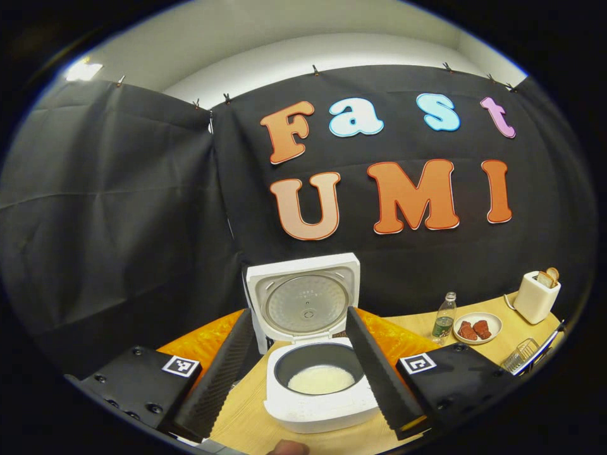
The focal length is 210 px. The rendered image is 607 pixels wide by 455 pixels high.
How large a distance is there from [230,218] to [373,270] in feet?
2.558

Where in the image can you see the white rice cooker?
(320, 405)

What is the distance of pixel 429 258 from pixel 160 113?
1.417 m

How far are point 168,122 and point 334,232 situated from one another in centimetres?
100.0

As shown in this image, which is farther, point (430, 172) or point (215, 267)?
point (215, 267)

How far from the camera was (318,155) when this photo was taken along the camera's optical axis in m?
0.815

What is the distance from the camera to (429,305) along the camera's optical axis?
708 mm

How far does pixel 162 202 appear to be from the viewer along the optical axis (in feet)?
2.116

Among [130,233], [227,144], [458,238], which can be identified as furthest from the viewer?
[227,144]

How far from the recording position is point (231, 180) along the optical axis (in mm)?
1015

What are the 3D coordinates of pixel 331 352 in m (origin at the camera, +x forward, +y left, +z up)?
(0.407, -0.072, -0.348)

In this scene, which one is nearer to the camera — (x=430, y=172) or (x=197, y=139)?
(x=430, y=172)

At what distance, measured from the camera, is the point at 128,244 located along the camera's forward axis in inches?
18.30

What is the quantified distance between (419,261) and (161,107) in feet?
4.689

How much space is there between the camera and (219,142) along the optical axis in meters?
1.014

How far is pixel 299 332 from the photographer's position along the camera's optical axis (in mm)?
435

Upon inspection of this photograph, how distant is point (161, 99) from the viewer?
62.2 centimetres

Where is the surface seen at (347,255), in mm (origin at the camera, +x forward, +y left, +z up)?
(397, -89, -64)
